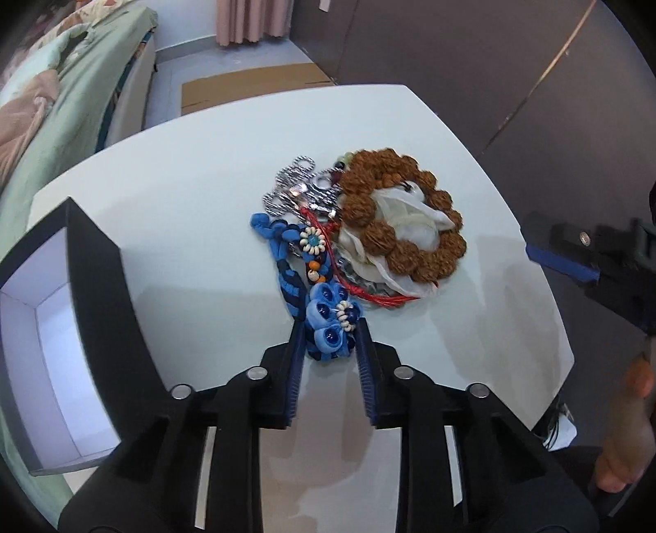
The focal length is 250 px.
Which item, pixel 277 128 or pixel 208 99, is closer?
pixel 277 128

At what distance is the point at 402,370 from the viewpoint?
0.255ft

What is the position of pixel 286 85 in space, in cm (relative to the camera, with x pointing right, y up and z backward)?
(-18.1, 77.7, -89.5)

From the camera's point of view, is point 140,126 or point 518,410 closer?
point 518,410

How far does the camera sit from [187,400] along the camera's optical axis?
60 millimetres

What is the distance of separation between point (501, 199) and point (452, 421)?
215 mm

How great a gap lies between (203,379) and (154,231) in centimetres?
9.4

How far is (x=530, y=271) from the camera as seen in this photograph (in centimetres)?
17.1

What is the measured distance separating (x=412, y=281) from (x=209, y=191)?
0.137m

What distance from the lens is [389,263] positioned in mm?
132

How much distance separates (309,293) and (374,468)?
0.359ft

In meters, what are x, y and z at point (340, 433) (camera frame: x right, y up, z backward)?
(0.007, -0.090, -0.111)

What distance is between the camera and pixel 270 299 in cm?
13.1

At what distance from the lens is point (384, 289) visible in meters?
0.137

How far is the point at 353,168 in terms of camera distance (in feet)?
0.459

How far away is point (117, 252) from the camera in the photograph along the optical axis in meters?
0.111

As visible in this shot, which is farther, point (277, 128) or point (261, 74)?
point (261, 74)

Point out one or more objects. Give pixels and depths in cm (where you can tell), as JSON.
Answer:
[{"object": "brown bead bracelet", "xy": [404, 222]}, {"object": "white table", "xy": [197, 230], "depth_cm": 13.6}, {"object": "blue bracelet", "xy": [324, 324]}, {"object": "open black box", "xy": [94, 279]}]
